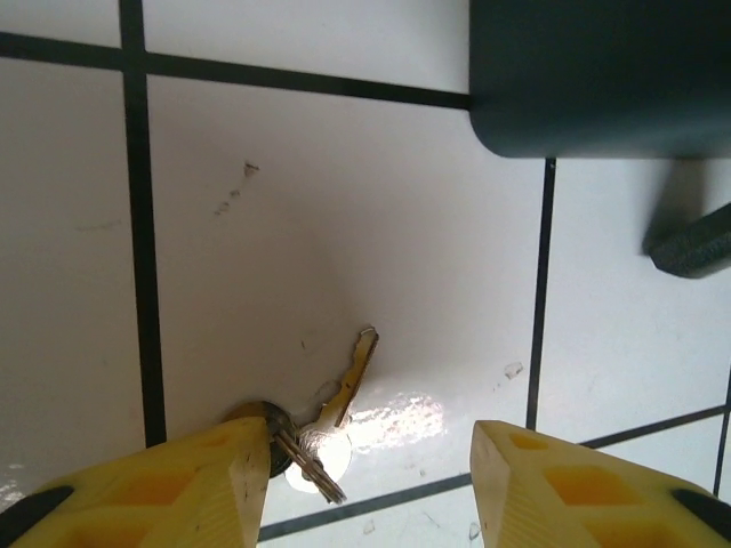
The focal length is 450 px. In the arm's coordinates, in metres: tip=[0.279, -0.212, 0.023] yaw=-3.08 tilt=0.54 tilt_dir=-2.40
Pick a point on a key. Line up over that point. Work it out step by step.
Key: at (352, 377)
Where the gripper would land: (343, 413)
Offset right in the image ≈ 0.003 m
Offset up in the image ≈ 0.009 m
Image right, in the arm's axes = (cos(yaw), sin(yaw)) = (cos(-3.08), sin(-3.08)) = (-0.998, -0.062)
Image up, in the arm's axes = (-sin(yaw), cos(yaw)) = (0.062, -0.998)
Move = offset right × image right + offset up × image up = 0.003 × (-0.998, -0.062) + 0.009 × (0.062, -0.998) = (-0.002, -0.009) m
Goal = tip + move = (0.279, -0.212) + (-0.002, -0.009) = (0.277, -0.221) m
Length of the move = √((-0.002)² + (-0.009)²) = 0.009 m
Lined up to begin with (within 0.02 m)? 0.009 < 0.02, so yes
